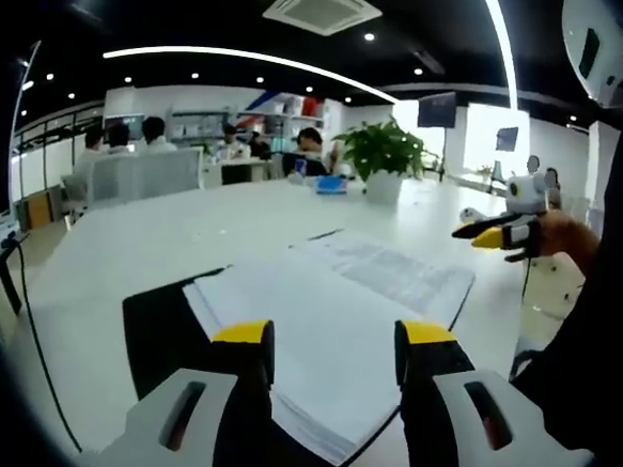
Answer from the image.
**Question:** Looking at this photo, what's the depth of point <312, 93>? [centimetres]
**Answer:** 537.4 cm

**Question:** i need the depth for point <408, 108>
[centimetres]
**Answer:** 481.4 cm

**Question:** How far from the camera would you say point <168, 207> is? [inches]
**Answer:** 26.9 in

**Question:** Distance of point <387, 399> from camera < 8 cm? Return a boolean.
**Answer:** False

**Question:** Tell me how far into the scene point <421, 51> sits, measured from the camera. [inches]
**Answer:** 105.3 in

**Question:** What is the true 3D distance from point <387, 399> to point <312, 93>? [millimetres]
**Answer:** 6563 mm

